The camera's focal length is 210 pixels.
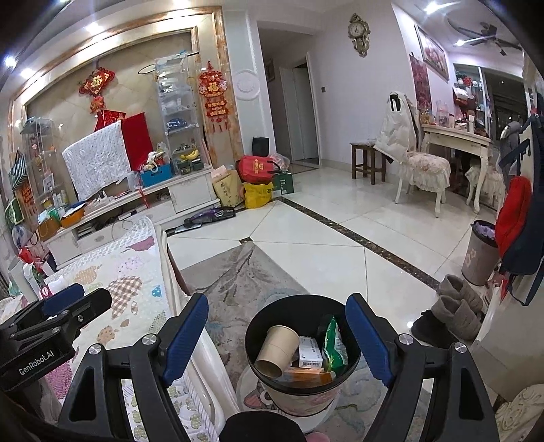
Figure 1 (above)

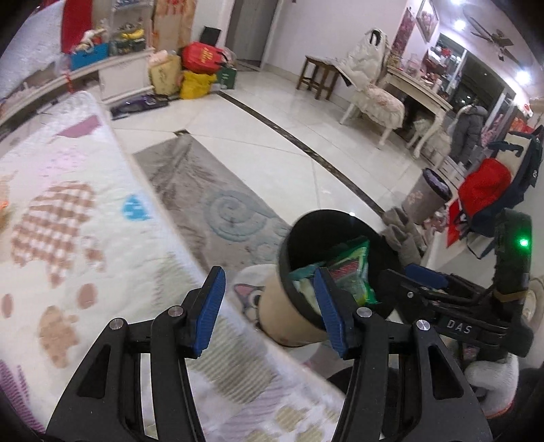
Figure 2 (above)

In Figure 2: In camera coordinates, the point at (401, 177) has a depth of 1.42 m.
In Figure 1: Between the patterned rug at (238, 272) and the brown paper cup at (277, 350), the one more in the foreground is the brown paper cup.
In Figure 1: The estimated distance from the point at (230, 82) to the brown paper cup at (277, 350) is 2.35 m.
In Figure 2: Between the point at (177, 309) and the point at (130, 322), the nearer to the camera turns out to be the point at (177, 309).
